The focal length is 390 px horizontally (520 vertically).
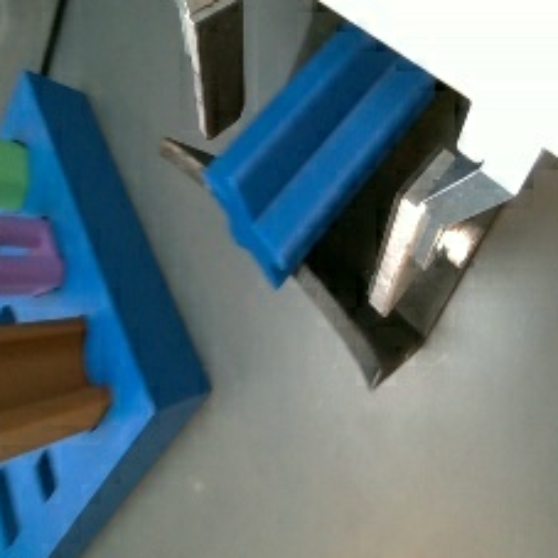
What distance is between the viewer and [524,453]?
165mm

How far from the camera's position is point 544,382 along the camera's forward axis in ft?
0.53

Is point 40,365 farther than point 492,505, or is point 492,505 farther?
point 40,365

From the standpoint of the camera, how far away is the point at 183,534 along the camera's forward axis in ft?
0.88

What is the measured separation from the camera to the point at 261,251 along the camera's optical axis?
0.14 metres

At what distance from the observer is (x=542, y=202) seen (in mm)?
161

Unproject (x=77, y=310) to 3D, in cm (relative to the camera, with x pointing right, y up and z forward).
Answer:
(-13.2, -1.6, 24.8)

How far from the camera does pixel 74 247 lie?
0.25 m

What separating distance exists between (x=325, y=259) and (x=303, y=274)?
0.03 m

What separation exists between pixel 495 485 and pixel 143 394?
17.7 cm

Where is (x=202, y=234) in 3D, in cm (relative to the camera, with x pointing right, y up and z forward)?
(-5.1, 2.2, 25.7)

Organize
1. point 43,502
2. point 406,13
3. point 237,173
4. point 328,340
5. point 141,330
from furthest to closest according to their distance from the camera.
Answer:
point 43,502 > point 141,330 > point 328,340 > point 237,173 > point 406,13

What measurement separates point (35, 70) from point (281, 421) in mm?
332

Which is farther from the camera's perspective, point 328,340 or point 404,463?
point 328,340

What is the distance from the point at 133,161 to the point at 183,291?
91 mm

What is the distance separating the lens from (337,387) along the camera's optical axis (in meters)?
0.21

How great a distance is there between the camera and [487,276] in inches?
6.74

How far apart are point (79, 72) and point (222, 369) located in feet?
0.79

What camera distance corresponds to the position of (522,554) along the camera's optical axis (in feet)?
0.55

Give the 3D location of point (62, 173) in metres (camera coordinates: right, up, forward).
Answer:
(-0.147, 0.054, 0.256)

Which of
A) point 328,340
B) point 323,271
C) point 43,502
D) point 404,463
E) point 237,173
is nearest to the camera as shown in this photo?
point 237,173

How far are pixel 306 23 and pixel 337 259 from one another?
105 millimetres
